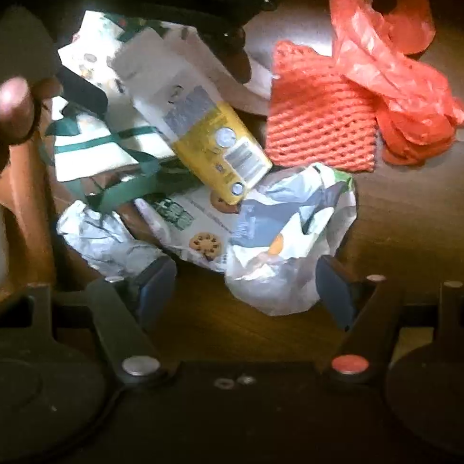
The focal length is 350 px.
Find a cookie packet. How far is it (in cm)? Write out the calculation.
Location: (203, 228)
Edges: (168, 249), (210, 202)
Apparent size = sqrt((210 - 168)^2 + (249 - 202)^2) = 63 px
Actual size: about 5.0 cm
Depth = focal length * actual size / apparent size = 350 * 5.0 / 63 = 27.8 cm
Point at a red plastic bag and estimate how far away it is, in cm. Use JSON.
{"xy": [388, 57], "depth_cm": 20.9}
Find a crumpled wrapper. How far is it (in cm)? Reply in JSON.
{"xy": [293, 238], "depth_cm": 19.2}
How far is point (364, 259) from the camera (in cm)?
28.2
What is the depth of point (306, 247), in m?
0.19
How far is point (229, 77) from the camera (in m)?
0.27
